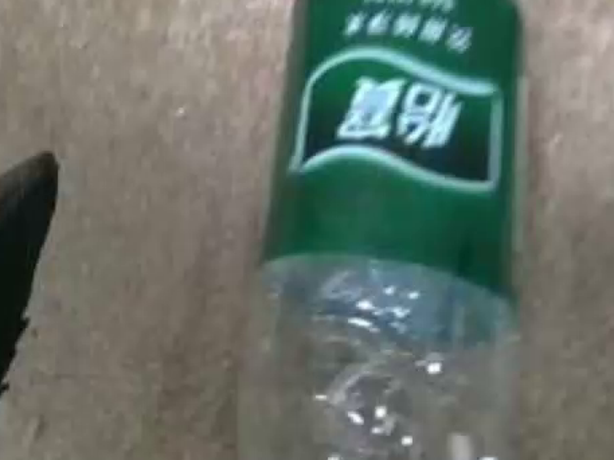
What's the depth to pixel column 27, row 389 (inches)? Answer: 7.0in, roughly.
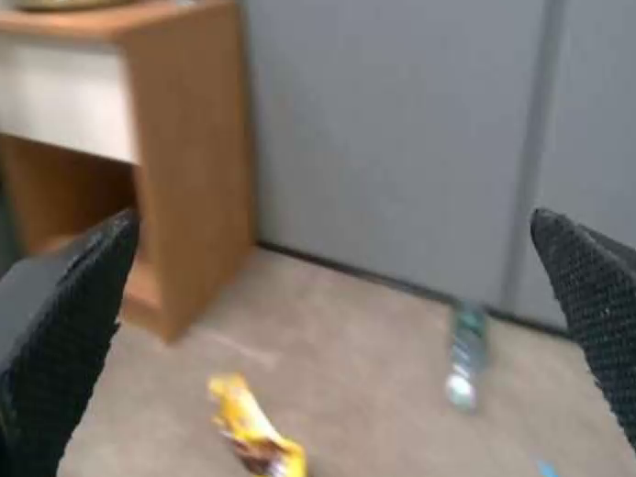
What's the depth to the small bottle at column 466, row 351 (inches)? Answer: 30.4in, roughly.
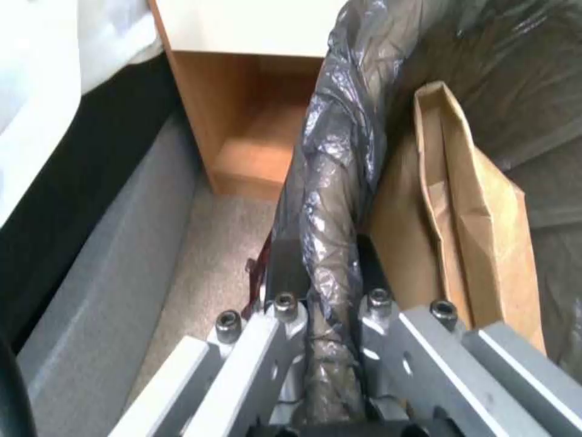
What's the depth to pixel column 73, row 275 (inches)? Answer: 16.1in, roughly.
